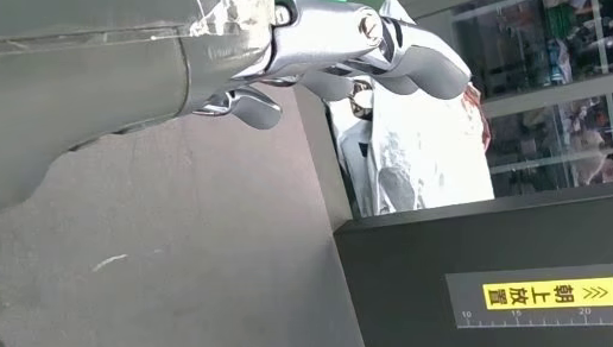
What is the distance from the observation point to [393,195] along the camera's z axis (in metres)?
0.506

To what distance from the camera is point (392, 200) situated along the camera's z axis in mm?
505

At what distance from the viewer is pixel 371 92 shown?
54.0 centimetres

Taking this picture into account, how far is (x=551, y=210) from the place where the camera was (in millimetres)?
357
